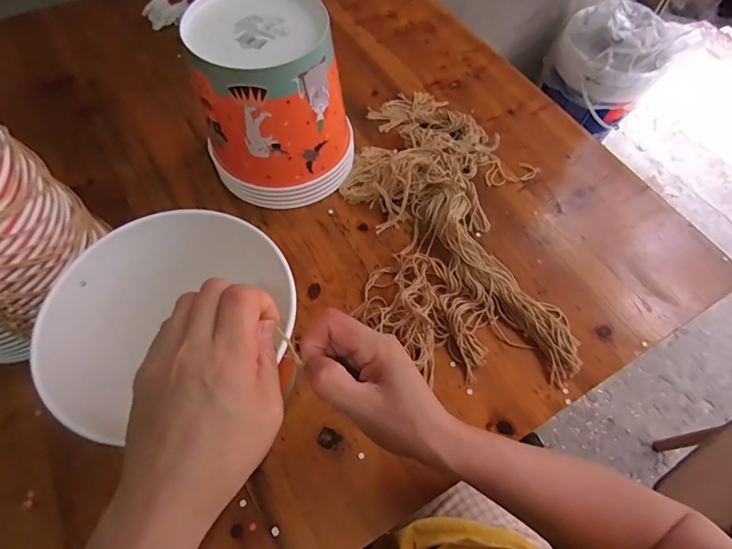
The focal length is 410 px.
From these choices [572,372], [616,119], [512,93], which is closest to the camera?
[572,372]

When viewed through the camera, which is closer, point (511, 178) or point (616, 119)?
point (511, 178)

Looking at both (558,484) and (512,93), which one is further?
(512,93)

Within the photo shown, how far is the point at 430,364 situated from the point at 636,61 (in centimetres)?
114.0

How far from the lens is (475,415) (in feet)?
1.233

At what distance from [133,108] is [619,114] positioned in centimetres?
127.2

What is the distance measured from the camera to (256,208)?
1.601 feet

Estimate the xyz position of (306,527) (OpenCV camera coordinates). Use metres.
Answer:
(-0.048, 0.206, 0.336)

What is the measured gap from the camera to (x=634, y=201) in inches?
19.20

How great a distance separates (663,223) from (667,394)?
80.7 cm

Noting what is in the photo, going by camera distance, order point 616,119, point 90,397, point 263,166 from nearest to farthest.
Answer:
point 90,397, point 263,166, point 616,119

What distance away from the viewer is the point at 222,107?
1.263 ft

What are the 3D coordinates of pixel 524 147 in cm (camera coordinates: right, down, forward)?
(20.4, -16.3, 52.6)

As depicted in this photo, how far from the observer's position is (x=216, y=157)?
1.539 ft

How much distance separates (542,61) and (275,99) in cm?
122.1

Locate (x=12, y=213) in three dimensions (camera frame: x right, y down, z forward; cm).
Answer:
(-25.9, -4.5, 31.3)

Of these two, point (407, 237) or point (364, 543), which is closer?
point (364, 543)

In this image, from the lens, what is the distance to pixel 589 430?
1.003 m

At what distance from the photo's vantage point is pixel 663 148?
1.445m

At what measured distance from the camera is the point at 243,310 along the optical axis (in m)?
0.232

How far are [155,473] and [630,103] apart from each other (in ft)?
4.693

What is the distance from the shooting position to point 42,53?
0.601m

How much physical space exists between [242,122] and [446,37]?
1.334 ft
